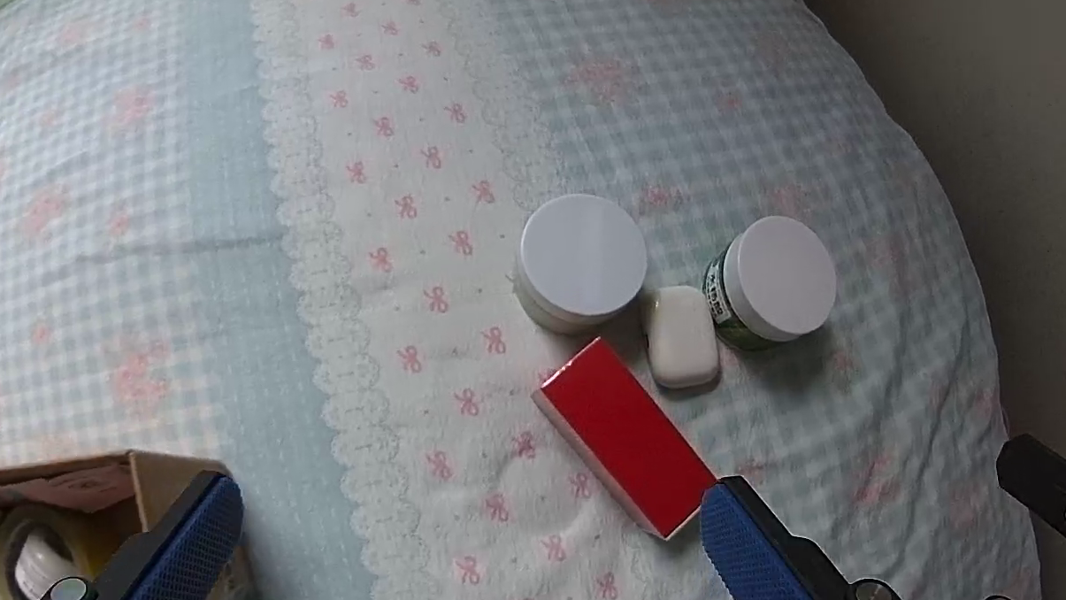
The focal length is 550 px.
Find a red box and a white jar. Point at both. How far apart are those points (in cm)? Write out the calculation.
Red box: pixel (622, 450), depth ≈ 26.0 cm
White jar: pixel (582, 265), depth ≈ 27.9 cm
Difference in the image plane ≈ 9.5 cm
Depth difference = 27.9 - 26.0 = 1.9 cm
Straight-line distance = √(difference in the image plane² + depth difference²) = √(9.5² + 1.9²) = 9.7 cm
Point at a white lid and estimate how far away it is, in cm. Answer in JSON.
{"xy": [775, 282], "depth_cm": 26.5}
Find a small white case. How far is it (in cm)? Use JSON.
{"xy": [684, 337], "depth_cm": 29.5}
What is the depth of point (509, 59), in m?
0.357
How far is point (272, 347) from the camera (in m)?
0.308
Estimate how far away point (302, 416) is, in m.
0.299
